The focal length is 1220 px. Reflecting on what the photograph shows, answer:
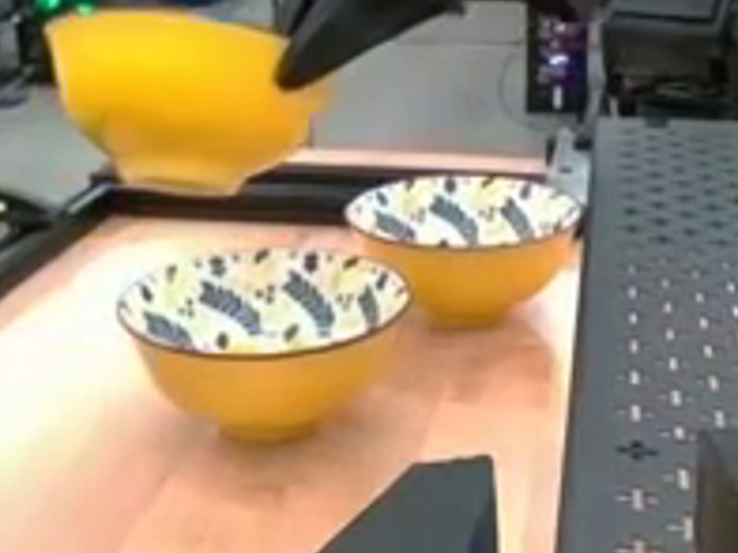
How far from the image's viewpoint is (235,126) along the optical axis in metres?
0.48

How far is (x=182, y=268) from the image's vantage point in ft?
1.85

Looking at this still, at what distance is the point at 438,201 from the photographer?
67.3 centimetres

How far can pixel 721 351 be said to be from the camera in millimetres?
268

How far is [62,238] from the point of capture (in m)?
0.73

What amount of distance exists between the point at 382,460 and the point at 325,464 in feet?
0.07

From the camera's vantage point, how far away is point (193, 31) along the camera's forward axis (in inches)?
18.10

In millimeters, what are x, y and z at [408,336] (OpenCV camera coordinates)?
(21, 30, 604)

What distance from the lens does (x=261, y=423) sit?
49.6cm

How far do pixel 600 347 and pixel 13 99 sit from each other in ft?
12.68

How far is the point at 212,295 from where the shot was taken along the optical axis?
56.8 centimetres

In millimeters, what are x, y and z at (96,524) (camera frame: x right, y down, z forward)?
(-99, 91, 458)

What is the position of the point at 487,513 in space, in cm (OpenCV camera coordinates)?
(0.9, 1.7, 8.8)

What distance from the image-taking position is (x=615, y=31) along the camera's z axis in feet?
2.29
